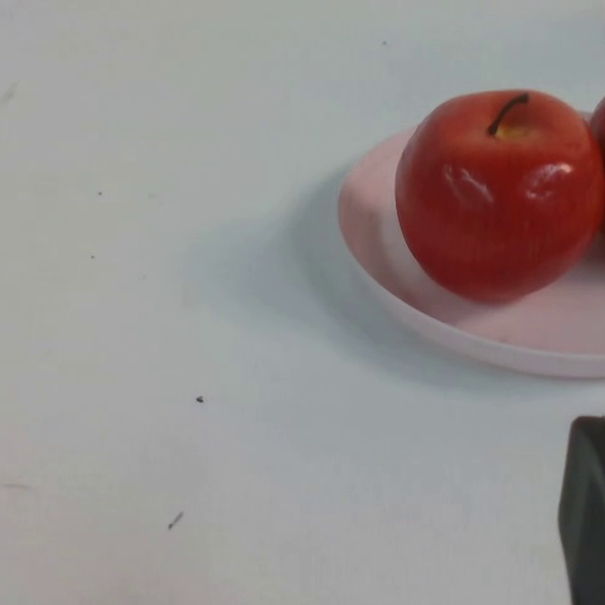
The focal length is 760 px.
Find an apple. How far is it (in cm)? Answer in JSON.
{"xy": [501, 183], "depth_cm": 26.3}
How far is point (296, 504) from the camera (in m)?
0.249
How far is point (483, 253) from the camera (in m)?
0.277
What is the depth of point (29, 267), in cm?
34.6
